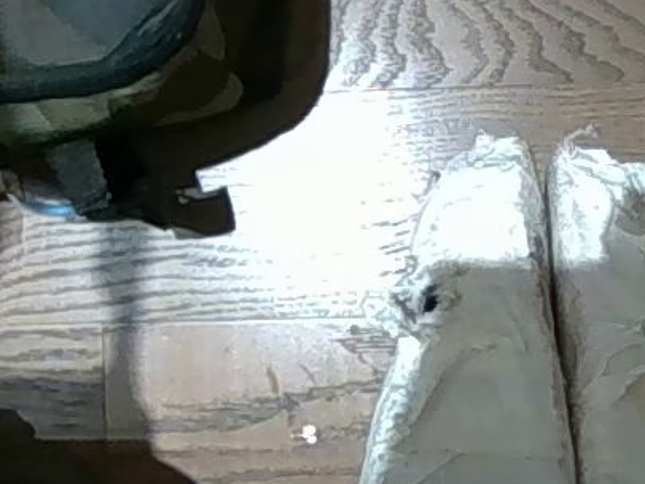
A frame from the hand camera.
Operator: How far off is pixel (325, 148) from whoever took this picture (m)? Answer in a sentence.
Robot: From where the picture was taken, pixel (325, 148) is about 0.610 metres away.
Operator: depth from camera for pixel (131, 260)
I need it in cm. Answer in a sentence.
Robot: The camera is separated from pixel (131, 260) by 62.9 centimetres.
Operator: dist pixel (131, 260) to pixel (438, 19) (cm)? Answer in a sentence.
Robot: distance from pixel (131, 260) to pixel (438, 19) is roughly 23.1 centimetres
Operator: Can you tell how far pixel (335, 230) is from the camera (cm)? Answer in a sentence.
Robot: Measured from the camera, pixel (335, 230) is 60.6 centimetres away.
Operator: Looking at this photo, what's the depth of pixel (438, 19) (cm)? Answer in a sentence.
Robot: Along the camera's viewing axis, pixel (438, 19) is 60.2 centimetres out.
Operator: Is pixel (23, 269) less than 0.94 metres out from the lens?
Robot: yes
